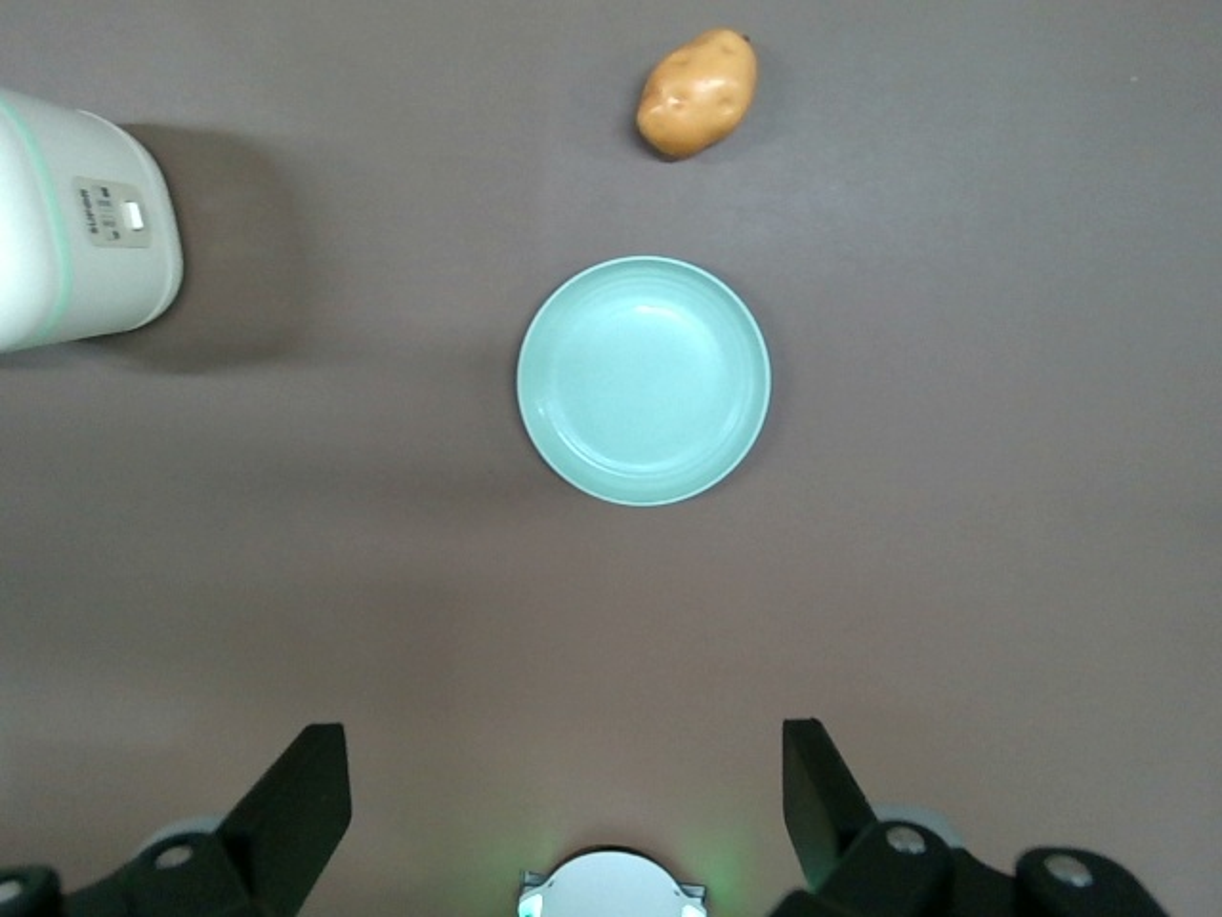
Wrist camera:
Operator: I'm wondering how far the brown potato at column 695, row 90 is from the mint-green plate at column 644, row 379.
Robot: Going straight from the mint-green plate to the brown potato covers 0.211 m.
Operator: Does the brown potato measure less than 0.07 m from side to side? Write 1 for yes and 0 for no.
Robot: 0
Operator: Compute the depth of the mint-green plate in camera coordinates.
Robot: The mint-green plate lies at roughly 0.590 m from the camera.
